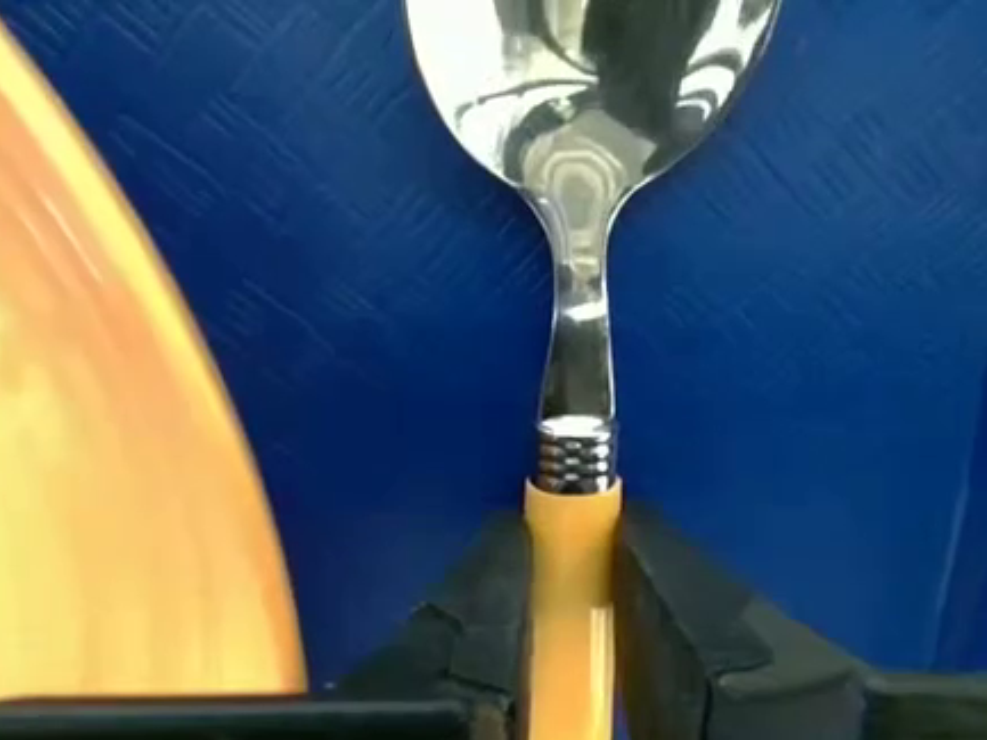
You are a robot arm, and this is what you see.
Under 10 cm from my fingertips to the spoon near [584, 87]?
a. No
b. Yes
b. Yes
